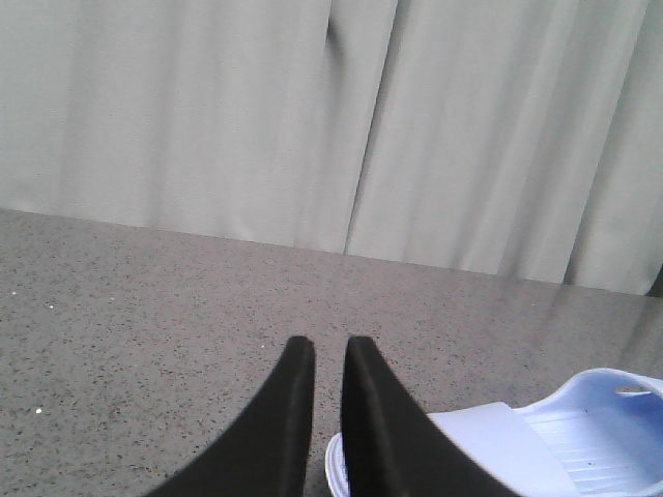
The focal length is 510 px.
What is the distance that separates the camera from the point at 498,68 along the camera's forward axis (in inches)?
27.18

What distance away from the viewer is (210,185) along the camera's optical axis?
0.627 meters

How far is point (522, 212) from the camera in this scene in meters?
0.775

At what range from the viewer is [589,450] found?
0.335 m

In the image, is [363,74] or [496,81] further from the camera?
[496,81]

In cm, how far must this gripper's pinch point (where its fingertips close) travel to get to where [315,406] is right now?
27.2

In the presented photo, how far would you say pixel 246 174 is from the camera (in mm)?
628

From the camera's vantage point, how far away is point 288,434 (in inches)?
2.93

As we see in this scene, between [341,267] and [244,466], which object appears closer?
[244,466]

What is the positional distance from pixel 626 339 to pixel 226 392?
1.801ft

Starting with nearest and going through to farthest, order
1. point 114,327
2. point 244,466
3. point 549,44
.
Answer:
1. point 244,466
2. point 114,327
3. point 549,44

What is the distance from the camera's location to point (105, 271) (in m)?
0.480

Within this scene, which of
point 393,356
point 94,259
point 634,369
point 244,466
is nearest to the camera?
point 244,466

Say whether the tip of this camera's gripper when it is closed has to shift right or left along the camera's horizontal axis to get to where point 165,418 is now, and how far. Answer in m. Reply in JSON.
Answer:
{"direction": "left", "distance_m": 0.104}

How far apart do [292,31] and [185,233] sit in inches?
10.59

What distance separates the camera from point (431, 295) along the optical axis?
0.636 metres

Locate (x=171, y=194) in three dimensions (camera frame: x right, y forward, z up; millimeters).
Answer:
(-195, 620, 41)

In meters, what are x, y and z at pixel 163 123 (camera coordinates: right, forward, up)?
(-0.193, 0.586, 0.119)

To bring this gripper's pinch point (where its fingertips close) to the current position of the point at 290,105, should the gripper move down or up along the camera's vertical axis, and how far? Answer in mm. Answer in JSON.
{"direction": "up", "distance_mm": 180}

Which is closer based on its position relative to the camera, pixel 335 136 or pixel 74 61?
pixel 74 61

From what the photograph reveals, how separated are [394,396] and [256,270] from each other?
1.619ft

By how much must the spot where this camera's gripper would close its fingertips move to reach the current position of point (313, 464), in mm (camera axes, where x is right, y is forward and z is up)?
(-11, 200, -112)

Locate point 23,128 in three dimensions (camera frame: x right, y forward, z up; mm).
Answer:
(-318, 531, 102)

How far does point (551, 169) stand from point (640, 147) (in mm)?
162

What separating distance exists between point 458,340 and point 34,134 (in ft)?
1.608

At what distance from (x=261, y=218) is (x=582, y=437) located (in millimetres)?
428

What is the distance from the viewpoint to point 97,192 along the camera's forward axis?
0.579 m
